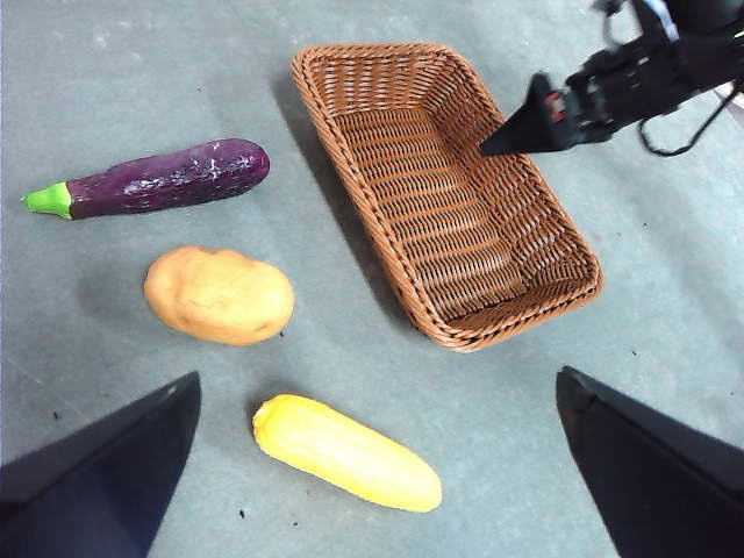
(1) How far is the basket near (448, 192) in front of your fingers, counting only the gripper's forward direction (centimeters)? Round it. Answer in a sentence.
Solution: Measured along the approach axis, the fingertips are short of the basket near (448, 192) by 40 centimeters.
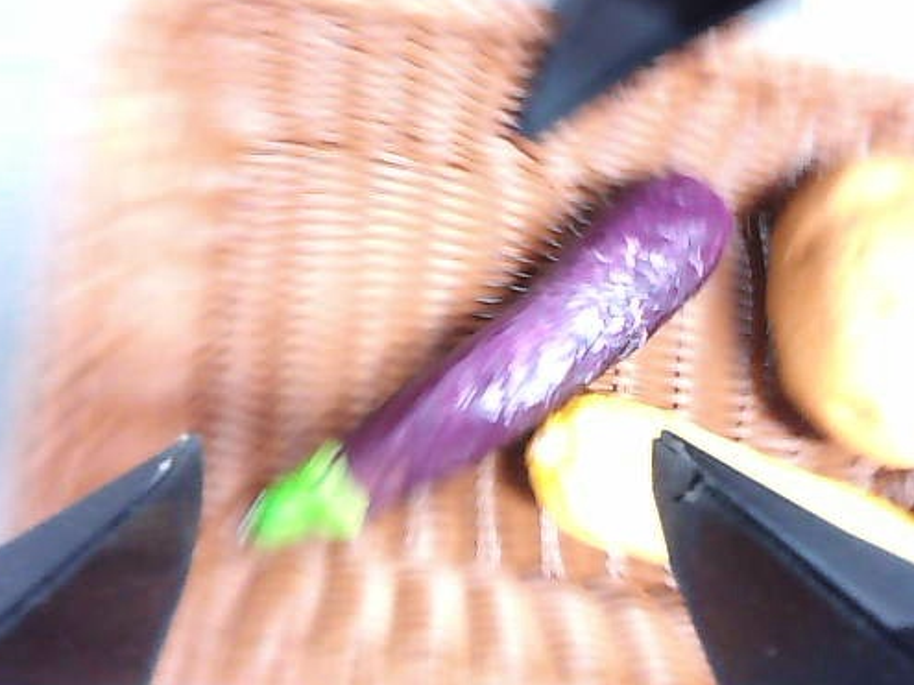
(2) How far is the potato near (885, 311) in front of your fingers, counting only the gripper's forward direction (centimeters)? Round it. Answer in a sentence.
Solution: Measured along the approach axis, the fingertips are short of the potato near (885, 311) by 10 centimeters.
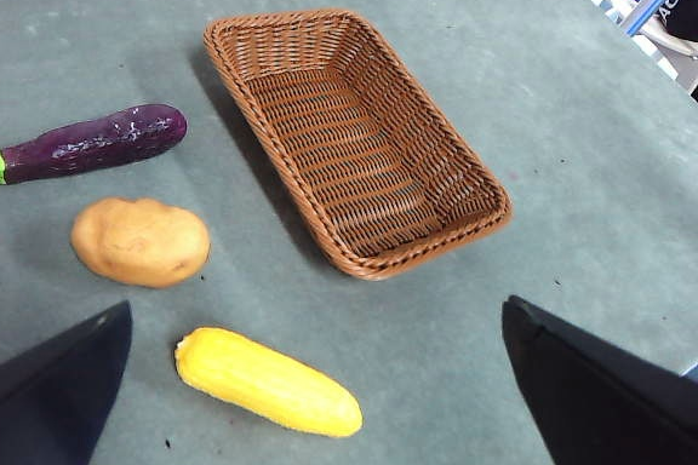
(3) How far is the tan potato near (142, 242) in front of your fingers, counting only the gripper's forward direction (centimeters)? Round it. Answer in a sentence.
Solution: Measured along the approach axis, the fingertips are short of the tan potato near (142, 242) by 23 centimeters.
